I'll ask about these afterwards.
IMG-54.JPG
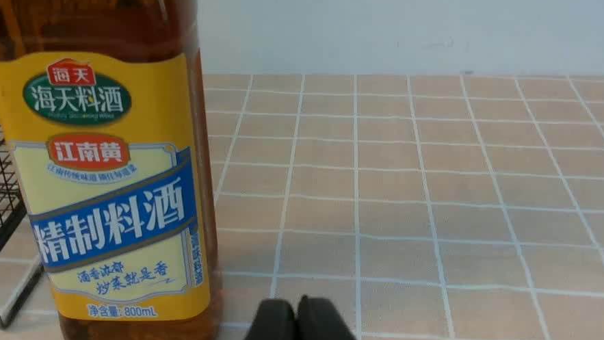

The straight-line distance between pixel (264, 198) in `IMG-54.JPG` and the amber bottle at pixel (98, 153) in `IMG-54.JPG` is 20.4 centimeters.
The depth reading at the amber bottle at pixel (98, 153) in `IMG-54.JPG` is 22.8 centimeters.
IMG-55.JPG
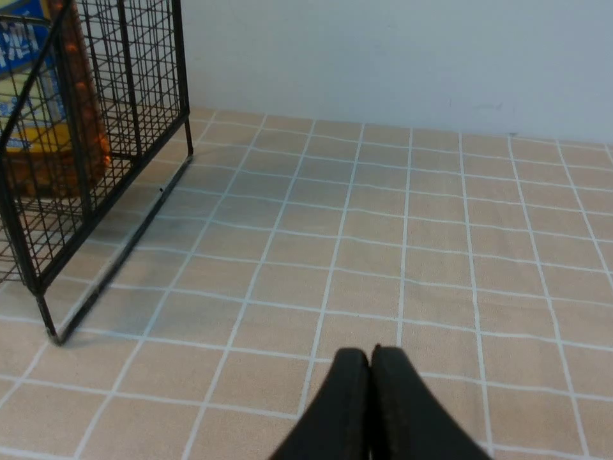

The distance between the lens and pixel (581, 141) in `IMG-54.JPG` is 48.6 centimeters.
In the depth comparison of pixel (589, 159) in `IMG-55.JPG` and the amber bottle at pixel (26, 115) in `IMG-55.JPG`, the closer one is the amber bottle at pixel (26, 115) in `IMG-55.JPG`.
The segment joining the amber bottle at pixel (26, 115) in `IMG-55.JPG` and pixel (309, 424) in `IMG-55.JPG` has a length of 26.9 centimeters.
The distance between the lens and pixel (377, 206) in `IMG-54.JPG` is 41.7 centimeters.
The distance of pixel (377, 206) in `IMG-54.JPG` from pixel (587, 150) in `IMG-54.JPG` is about 17.6 centimeters.
